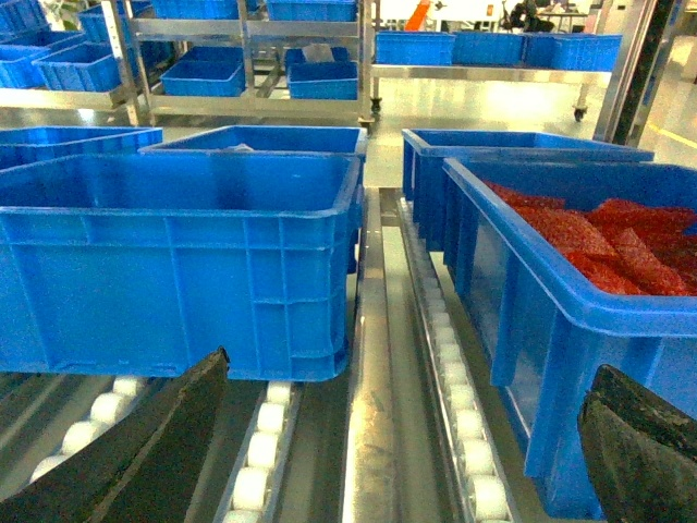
Q: Could you estimate how far the blue box @ 180,262 is from the camera? (Unit: mm) Number only.
A: 357
Q: Can you see whether the point at 626,50 or the point at 472,328 is farther from the camera?
A: point at 626,50
Q: Tell me: the point at 643,479 or the point at 461,235, which is nearer the camera?
A: point at 643,479
Q: Could you figure out which of the point at 476,326 and the point at 606,487 is farther away?
A: point at 476,326
Q: From this vantage point, how far off is the point at 20,386? (Unit: mm) Number only.
A: 452
Q: How far apart, point to point, are the point at 476,326 and the point at 643,479? (Unit: mm) Number only.
A: 447
